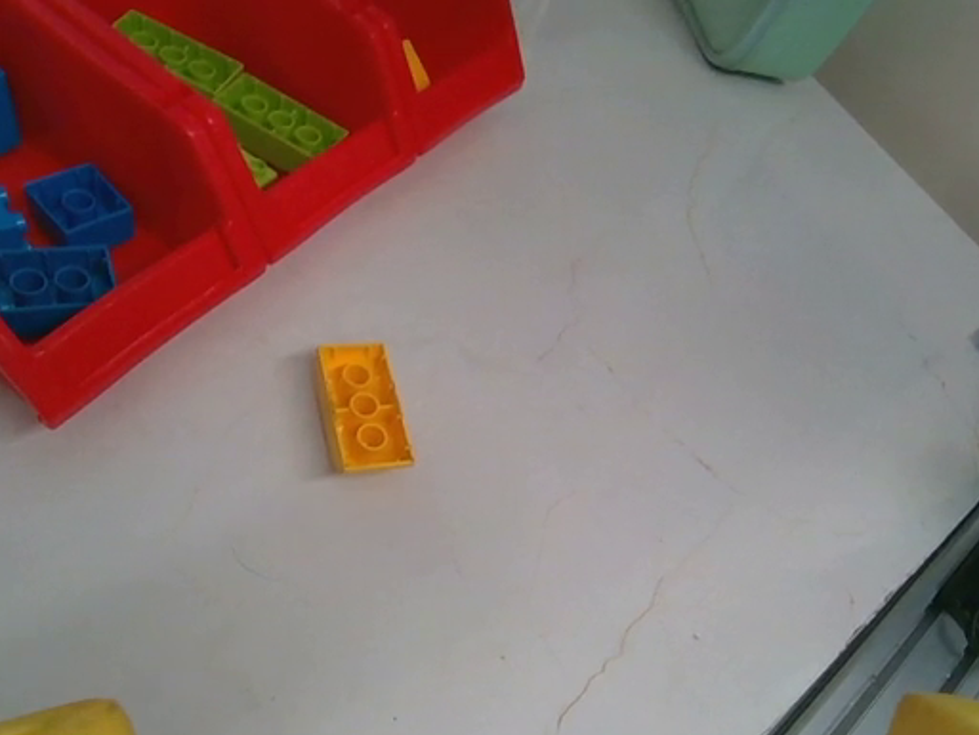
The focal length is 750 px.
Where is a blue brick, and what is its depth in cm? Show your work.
Location: (79, 205)
Edges: (42, 223), (123, 196)
Apparent size = √((123 − 42)² + (223 − 196)²) = 85 px
Actual size ≈ 3.6 cm
Depth = focal length × actual size / apparent size = 750 × 3.6 / 85 = 31.8 cm
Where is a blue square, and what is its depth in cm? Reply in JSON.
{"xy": [35, 287], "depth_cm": 30.6}
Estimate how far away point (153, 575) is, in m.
0.288
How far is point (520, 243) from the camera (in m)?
0.445
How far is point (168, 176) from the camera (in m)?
0.311
